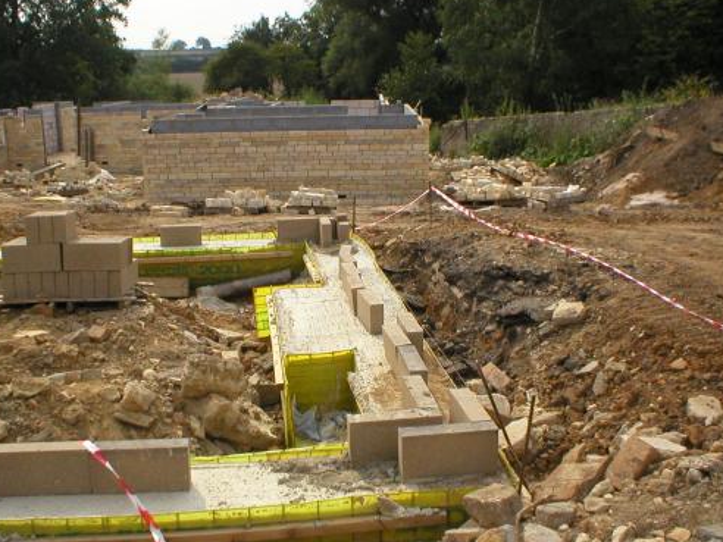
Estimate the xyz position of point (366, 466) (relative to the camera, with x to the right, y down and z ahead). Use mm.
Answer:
(30, 1174, 5254)

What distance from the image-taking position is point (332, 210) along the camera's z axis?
1414cm

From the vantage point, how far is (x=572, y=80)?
87.9ft

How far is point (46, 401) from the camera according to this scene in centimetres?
621

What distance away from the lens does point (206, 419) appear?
6.35 meters

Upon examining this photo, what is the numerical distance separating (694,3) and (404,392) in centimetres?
2317

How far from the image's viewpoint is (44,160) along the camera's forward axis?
24110mm

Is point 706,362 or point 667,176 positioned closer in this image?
point 706,362

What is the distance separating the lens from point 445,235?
11.2 metres

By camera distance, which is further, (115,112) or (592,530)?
(115,112)

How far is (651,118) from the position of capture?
54.6 ft

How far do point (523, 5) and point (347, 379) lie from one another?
20.7 m

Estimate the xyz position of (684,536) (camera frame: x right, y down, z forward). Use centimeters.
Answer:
(147, 121, 403)

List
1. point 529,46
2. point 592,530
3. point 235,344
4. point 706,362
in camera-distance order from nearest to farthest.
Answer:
point 592,530 < point 706,362 < point 235,344 < point 529,46

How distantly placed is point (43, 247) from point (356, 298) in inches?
122

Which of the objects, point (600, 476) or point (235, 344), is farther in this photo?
point (235, 344)

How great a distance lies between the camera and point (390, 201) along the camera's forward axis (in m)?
15.9

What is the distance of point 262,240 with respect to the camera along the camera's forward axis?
12142mm

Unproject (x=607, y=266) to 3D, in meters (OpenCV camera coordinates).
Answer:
(2.31, -0.04, 8.29)

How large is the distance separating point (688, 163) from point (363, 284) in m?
7.82

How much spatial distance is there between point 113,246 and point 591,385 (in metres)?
4.67

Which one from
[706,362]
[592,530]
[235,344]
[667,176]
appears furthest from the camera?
[667,176]

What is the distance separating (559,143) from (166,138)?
29.9 ft
